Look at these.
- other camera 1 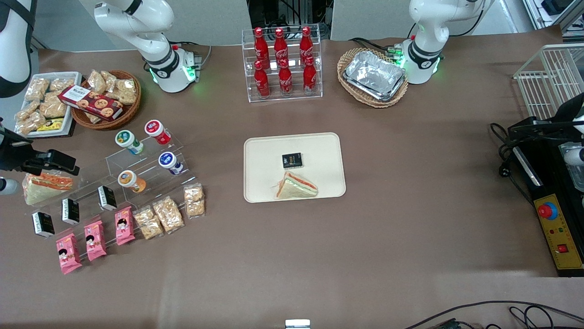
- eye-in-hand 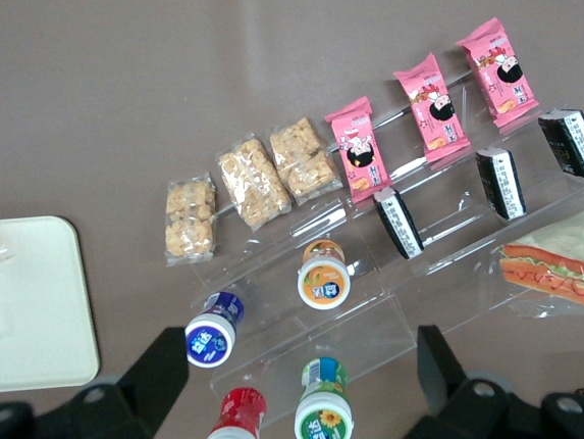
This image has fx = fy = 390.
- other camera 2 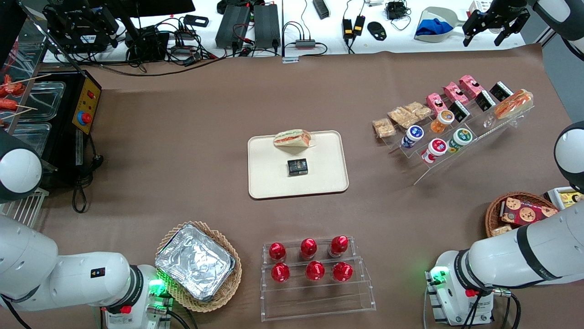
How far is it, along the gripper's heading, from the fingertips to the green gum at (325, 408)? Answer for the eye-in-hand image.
0.189 m
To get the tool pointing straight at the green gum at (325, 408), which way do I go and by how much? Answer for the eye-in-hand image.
0.004 m to the right, then 0.172 m down
